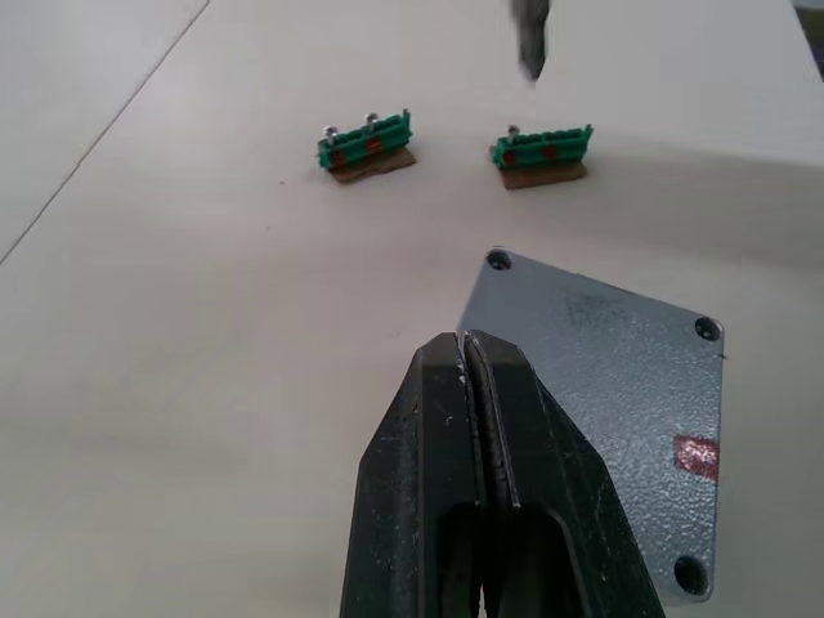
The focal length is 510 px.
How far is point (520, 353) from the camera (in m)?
0.081
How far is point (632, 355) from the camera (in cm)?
13.0
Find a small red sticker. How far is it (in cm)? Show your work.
Location: (697, 453)
Edge pixels: (674, 455), (719, 460)
Size in pixels = √((719 − 674)² + (460 − 455)²) = 45 px
Actual size ≈ 1.1 cm
Distance from the camera = focal length × actual size / size in pixels = 510 × 1.1 / 45 = 12.5 cm
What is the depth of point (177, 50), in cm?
30.5
